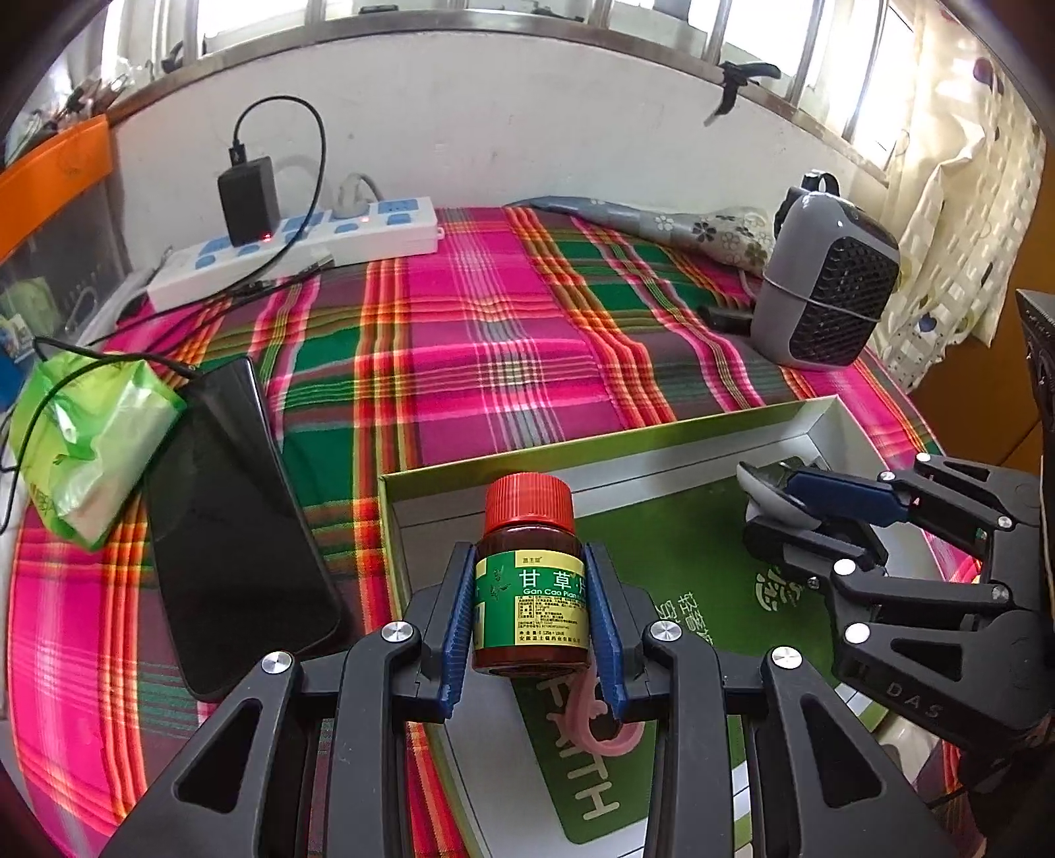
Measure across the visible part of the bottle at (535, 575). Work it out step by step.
True size ~ 2.8 cm
Opposite edges: (475, 575), (583, 575)
Size in pixels = 583 - 475 = 108 px
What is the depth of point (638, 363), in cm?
21.4
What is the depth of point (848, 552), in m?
0.099
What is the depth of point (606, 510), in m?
0.159
